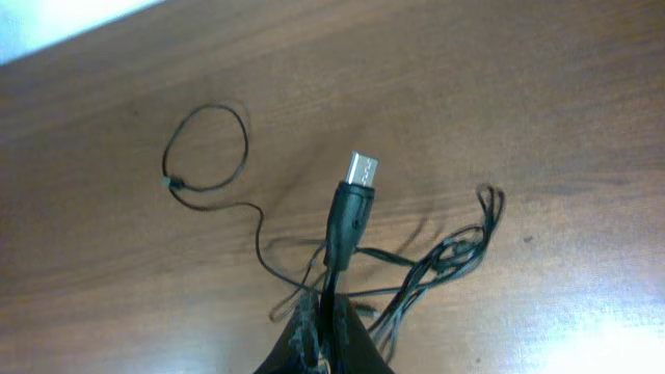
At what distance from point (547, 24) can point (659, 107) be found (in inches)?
5.80

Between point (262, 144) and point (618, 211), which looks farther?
point (262, 144)

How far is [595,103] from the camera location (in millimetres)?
370

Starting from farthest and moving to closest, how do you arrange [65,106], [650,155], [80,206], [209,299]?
[65,106], [80,206], [209,299], [650,155]

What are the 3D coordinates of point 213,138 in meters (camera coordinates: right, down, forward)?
(-0.166, -0.068, 0.483)

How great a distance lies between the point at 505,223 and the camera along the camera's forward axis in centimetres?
37.8

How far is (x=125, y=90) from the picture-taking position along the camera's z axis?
534 millimetres

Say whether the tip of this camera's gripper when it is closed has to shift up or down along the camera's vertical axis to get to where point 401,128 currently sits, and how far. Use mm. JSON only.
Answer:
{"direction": "up", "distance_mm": 107}

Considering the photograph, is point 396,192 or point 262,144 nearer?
point 396,192

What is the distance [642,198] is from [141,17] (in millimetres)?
724

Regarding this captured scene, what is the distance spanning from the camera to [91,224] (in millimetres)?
517

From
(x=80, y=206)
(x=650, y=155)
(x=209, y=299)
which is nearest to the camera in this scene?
(x=650, y=155)

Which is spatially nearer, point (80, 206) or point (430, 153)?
point (430, 153)

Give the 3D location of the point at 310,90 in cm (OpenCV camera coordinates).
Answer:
(-2.6, -12.9, 45.5)

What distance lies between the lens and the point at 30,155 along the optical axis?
567 millimetres

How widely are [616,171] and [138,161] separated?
0.618 meters

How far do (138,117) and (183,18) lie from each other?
0.562 feet

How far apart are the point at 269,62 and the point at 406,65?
0.190m

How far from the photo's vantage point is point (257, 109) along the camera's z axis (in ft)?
1.546

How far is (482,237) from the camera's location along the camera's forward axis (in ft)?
1.252

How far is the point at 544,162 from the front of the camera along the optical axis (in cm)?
37.5

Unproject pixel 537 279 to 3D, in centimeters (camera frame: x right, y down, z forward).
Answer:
(22.6, 10.2, 36.3)

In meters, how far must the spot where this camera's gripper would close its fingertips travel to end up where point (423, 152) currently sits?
0.343

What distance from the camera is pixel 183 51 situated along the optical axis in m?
0.516

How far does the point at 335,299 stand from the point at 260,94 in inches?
16.92

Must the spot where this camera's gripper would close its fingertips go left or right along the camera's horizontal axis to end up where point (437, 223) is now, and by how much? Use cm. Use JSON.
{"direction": "right", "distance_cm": 12.7}

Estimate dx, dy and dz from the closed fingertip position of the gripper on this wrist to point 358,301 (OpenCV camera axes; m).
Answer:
(0.036, 0.105, 0.312)
